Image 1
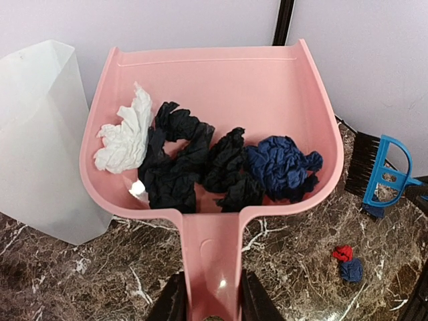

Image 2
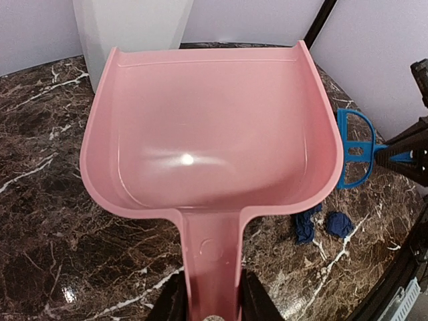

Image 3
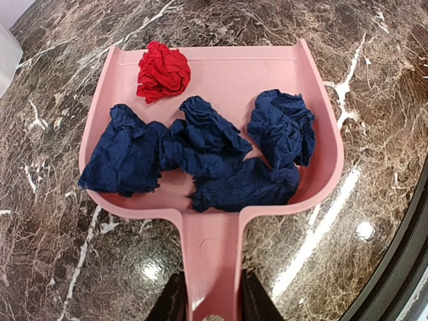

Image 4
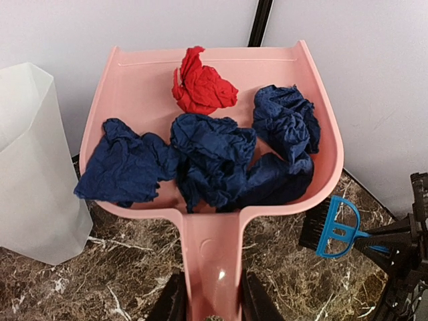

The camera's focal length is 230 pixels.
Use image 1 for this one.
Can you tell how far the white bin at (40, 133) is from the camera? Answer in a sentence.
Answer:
The white bin at (40, 133) is at a depth of 0.169 m.
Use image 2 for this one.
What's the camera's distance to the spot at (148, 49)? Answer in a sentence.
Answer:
The image puts the spot at (148, 49) at a depth of 0.303 m.
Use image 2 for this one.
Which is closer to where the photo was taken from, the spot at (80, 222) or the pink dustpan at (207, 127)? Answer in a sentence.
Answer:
From the camera's viewpoint, the closer of the spot at (80, 222) and the pink dustpan at (207, 127) is the pink dustpan at (207, 127).
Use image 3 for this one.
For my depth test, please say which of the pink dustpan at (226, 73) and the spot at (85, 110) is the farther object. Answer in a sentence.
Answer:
Of the pink dustpan at (226, 73) and the spot at (85, 110), the one sitting further away is the spot at (85, 110).
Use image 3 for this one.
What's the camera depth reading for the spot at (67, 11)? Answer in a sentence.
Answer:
The spot at (67, 11) is at a depth of 0.269 m.
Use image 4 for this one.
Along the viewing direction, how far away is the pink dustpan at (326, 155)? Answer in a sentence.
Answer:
Measured from the camera, the pink dustpan at (326, 155) is 0.112 m away.
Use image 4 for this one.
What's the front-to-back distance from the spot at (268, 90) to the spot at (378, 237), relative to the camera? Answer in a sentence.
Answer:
The front-to-back separation from the spot at (268, 90) back to the spot at (378, 237) is 0.098 m.
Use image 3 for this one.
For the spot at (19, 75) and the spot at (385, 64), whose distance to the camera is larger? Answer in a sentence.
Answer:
Of the spot at (19, 75) and the spot at (385, 64), the one sitting further away is the spot at (19, 75).
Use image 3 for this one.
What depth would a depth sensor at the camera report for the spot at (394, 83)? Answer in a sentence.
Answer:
From where the picture was taken, the spot at (394, 83) is about 0.174 m away.
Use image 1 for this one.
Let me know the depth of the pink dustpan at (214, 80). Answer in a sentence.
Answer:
The distance from the camera to the pink dustpan at (214, 80) is 0.147 m.
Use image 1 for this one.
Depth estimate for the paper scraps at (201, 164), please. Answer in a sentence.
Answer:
The paper scraps at (201, 164) lie at roughly 0.132 m from the camera.
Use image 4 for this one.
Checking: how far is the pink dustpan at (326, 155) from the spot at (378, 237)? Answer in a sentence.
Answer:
The 3D distance between the pink dustpan at (326, 155) and the spot at (378, 237) comes to 0.222 m.
